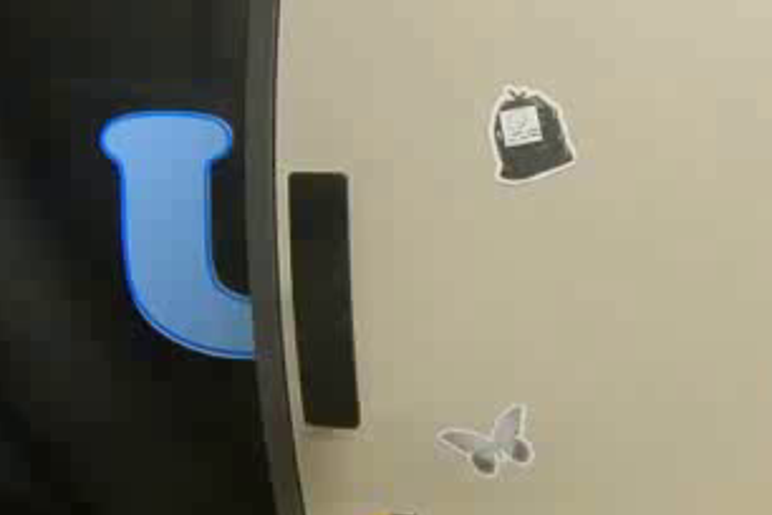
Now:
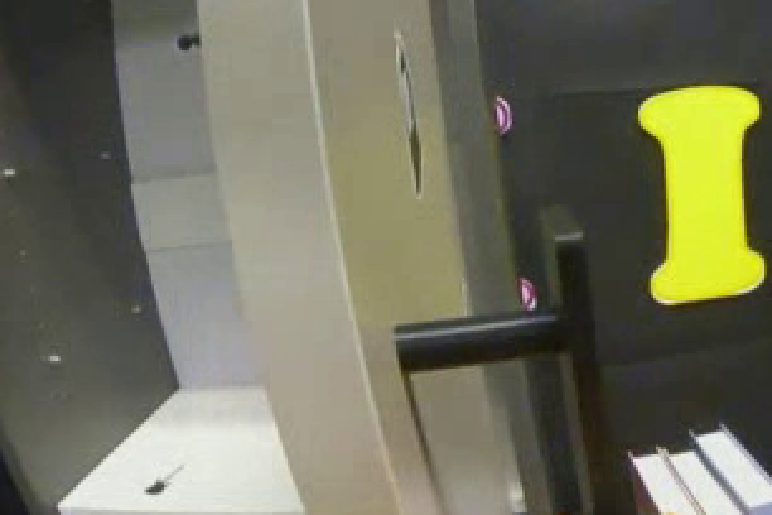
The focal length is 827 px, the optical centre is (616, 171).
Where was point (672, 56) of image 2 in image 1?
out of view
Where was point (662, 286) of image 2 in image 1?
out of view
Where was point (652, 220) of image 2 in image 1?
out of view
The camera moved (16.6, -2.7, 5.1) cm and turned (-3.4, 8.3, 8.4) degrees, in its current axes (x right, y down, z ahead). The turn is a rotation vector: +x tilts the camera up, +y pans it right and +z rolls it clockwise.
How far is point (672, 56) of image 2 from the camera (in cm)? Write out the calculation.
In image 1: out of view, so can't triangulate
Estimated depth ≈ 104.8 cm
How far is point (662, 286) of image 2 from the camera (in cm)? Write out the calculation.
In image 1: out of view, so can't triangulate
Estimated depth ≈ 109.1 cm
